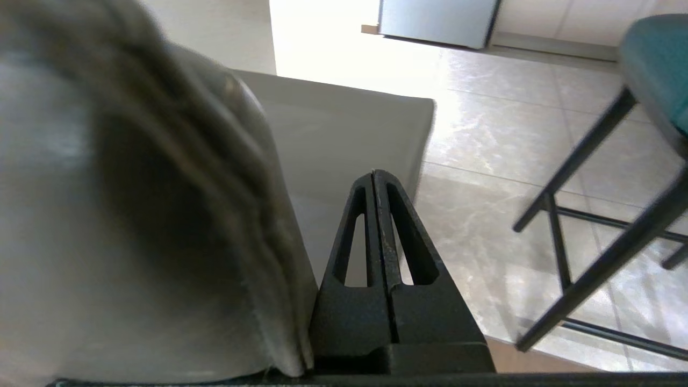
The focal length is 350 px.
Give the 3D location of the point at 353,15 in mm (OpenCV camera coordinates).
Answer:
(54, -1169, 2275)

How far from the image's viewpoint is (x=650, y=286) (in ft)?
3.07

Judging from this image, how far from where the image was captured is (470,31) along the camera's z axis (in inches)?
78.93

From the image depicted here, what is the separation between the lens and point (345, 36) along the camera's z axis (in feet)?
7.07

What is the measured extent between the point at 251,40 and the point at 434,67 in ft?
3.81

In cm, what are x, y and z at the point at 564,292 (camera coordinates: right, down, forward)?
(44.0, 20.1, 68.9)

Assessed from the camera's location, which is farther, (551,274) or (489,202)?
(489,202)

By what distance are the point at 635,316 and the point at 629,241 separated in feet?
1.52

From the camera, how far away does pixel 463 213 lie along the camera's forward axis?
1.11m

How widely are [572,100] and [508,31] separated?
0.64 m

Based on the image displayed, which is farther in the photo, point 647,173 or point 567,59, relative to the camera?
point 567,59

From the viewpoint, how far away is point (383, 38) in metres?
2.15

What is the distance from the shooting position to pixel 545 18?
1937 mm

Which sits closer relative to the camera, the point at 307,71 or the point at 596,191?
the point at 596,191

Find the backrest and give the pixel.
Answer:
(135, 215)

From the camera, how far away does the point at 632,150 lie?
139.5 centimetres

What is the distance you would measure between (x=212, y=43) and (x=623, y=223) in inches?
46.20

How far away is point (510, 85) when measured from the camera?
1.76 metres
